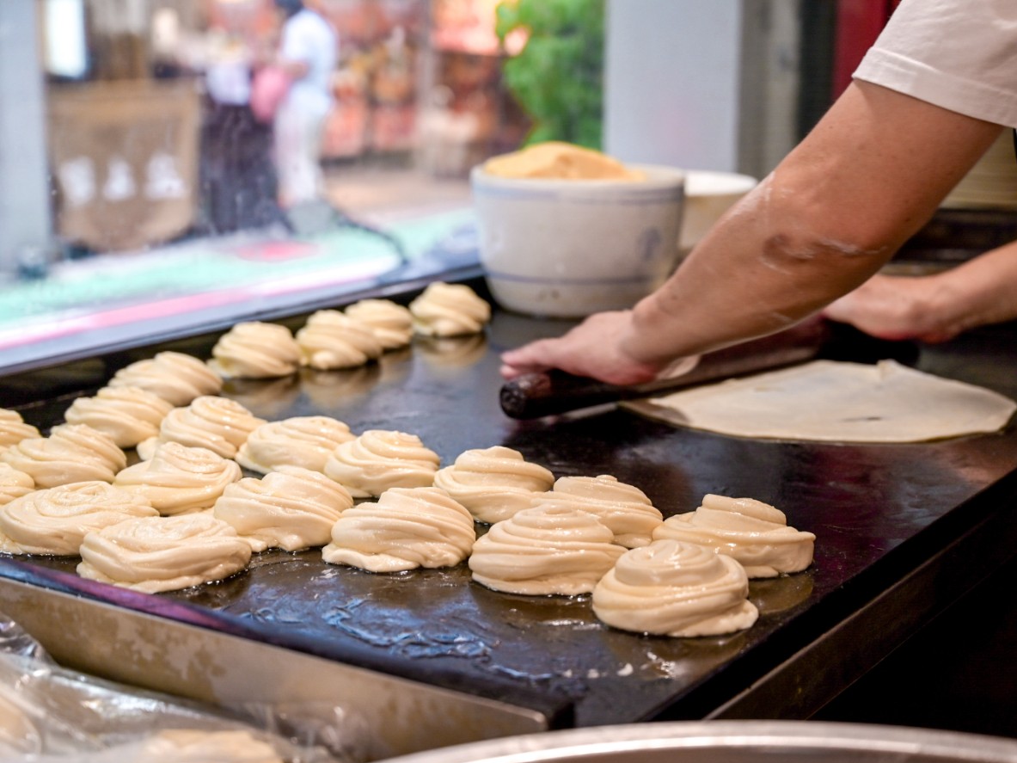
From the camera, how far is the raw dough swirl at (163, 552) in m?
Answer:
1.17m
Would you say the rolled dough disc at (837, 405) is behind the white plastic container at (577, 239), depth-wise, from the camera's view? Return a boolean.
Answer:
False
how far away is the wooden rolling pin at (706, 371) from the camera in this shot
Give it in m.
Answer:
1.61m
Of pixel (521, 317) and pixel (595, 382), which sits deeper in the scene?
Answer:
Pixel (521, 317)
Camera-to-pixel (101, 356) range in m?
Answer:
1.58m
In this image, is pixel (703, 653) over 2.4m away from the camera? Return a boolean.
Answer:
False
